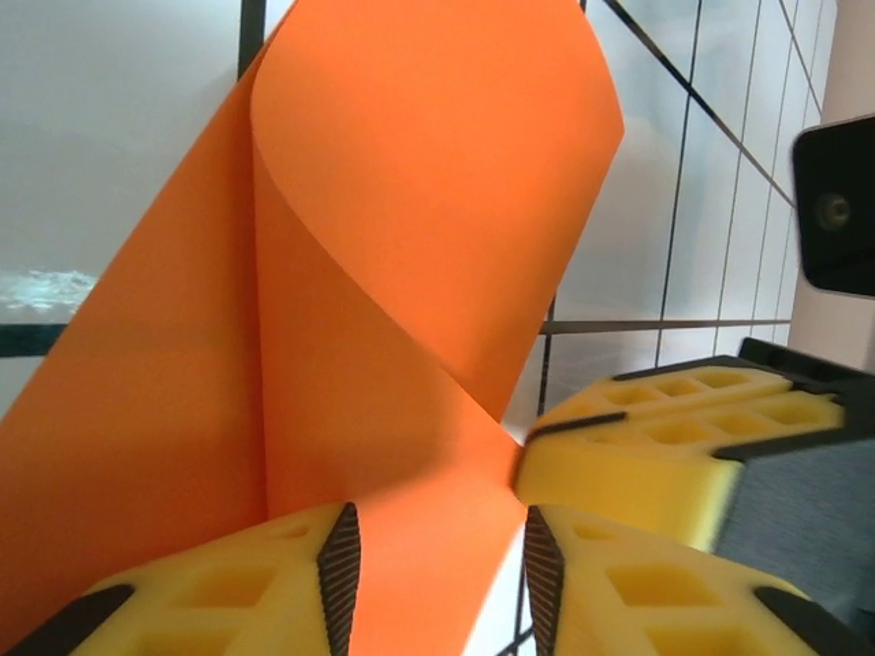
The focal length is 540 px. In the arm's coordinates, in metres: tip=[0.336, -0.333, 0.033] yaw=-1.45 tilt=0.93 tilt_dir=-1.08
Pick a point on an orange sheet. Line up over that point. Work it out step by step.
Orange sheet: at (308, 331)
Spot straight below the gripper: (392, 507)
Gap right in the image ≈ -0.014 m
Gap up in the image ≈ 0.035 m
Image right, in the arm's axes = (cos(yaw), sin(yaw)) = (cos(-1.45), sin(-1.45)) = (0.121, -0.993)
Image up, in the arm's axes = (-sin(yaw), cos(yaw)) = (0.993, 0.121)
Move = gap right * image right + gap up * image up = -0.014 * (0.121, -0.993) + 0.035 * (0.993, 0.121) = (0.033, 0.018) m
New position = tip + move = (0.336, -0.333) + (0.033, 0.018) = (0.369, -0.315) m
Distance to move = sqrt(0.033^2 + 0.018^2) = 0.038 m
Already lined up (within 0.02 m)? 0.038 >= 0.02, so no
